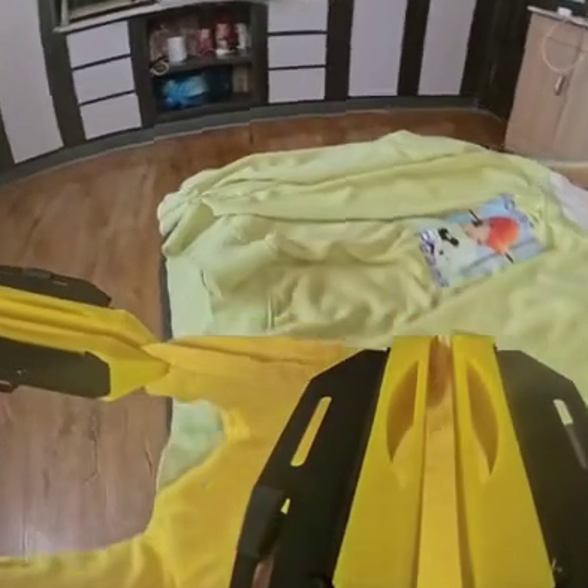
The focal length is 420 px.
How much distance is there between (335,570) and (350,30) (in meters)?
3.544

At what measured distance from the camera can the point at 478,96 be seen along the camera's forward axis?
130.33 inches

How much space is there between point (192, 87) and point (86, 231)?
151.0cm

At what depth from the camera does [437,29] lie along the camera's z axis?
295.3cm

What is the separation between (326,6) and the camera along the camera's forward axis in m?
2.800

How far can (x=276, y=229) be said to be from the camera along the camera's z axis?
27.33 inches

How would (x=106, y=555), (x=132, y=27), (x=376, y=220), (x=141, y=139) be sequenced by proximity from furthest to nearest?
(x=141, y=139)
(x=132, y=27)
(x=376, y=220)
(x=106, y=555)

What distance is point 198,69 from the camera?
3101 millimetres

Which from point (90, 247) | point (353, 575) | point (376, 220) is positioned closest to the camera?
point (353, 575)

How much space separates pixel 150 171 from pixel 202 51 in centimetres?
114.8

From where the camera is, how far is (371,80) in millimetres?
3197

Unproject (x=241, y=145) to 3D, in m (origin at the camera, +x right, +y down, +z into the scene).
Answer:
(-0.401, -1.012, 2.901)

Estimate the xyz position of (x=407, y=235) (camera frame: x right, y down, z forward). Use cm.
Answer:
(17.5, -9.5, 64.5)

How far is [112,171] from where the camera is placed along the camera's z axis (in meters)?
2.921

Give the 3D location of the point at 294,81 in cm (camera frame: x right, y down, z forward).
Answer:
(-9.1, -163.7, 312.9)

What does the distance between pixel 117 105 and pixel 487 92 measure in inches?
118.58

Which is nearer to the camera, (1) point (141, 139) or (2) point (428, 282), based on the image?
(2) point (428, 282)

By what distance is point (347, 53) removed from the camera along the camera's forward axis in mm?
3038

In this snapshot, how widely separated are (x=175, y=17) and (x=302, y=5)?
3.166 feet

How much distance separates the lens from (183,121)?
3184 millimetres

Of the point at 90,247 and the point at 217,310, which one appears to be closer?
the point at 217,310

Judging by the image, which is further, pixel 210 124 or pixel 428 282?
pixel 210 124

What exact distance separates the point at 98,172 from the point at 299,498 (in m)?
3.336
